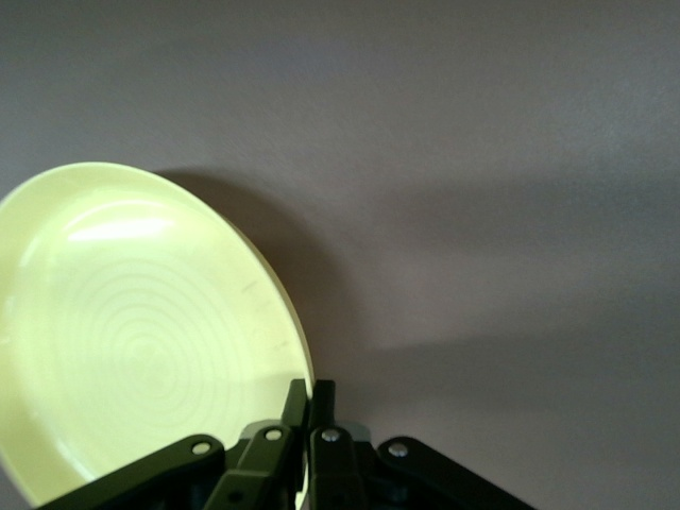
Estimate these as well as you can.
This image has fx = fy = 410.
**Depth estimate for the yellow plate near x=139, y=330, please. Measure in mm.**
roughly 191 mm

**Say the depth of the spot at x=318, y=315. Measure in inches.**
roughly 7.7 in

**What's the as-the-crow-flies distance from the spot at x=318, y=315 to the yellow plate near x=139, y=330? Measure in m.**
roughly 0.083 m

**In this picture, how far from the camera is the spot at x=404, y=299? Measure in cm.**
roughly 18.9 cm

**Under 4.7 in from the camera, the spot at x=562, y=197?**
no

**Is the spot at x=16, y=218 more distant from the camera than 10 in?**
no

